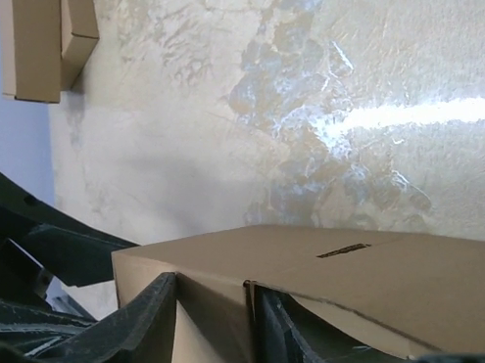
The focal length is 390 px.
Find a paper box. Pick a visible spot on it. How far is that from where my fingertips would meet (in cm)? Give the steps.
Where the fingertips would meet: pixel (214, 279), depth ≈ 14.9 cm
Paper box: pixel (78, 25), depth ≈ 42.6 cm
Forward = object depth - fingertip depth = 42.6 - 14.9 = 27.7 cm
Right of the fingertips ≈ -15.4 cm
Down from the fingertips ≈ -24.9 cm
Straight-line distance = sqrt(forward^2 + right^2 + down^2) = sqrt(27.7^2 + (-15.4)^2 + (-24.9)^2) = 40.3 cm
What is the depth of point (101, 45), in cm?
43.5
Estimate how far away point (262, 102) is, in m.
0.24
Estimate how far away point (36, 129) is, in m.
0.65
